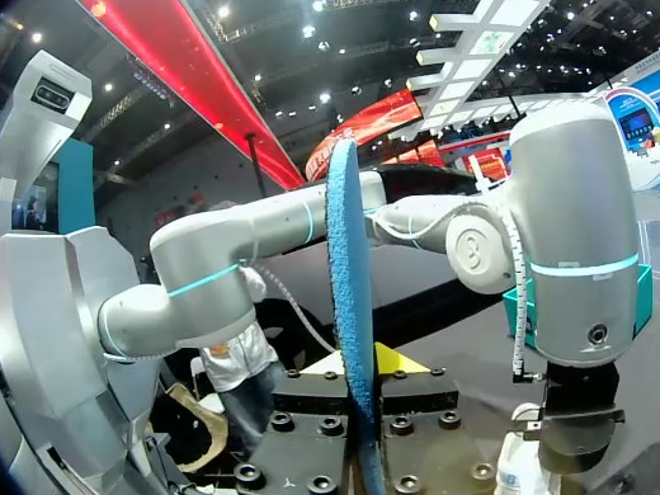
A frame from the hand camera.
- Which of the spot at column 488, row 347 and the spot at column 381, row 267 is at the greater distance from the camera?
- the spot at column 381, row 267
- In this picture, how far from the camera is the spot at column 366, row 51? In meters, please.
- 5.13 m
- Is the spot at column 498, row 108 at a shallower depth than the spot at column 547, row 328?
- no
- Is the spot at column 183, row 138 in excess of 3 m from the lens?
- yes
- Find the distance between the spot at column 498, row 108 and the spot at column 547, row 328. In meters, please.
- 9.22 m
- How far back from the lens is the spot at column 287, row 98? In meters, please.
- 5.97 m
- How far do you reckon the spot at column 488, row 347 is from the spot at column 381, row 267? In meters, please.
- 1.96 m
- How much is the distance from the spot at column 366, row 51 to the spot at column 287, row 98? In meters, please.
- 2.26 m
